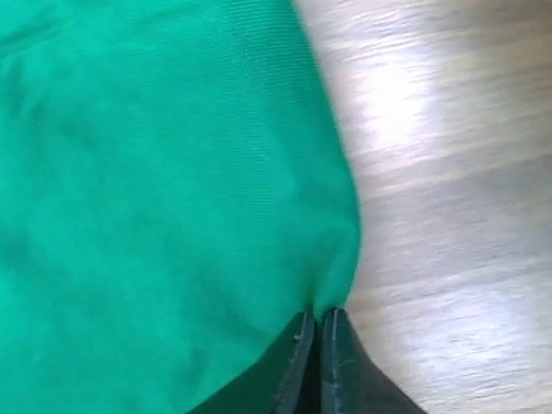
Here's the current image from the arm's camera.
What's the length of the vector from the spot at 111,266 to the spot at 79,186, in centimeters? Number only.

2.1

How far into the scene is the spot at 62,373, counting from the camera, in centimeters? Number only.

16.0

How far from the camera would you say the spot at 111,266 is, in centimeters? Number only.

15.5

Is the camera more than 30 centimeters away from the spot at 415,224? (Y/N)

N.

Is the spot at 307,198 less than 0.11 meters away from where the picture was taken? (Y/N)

N.

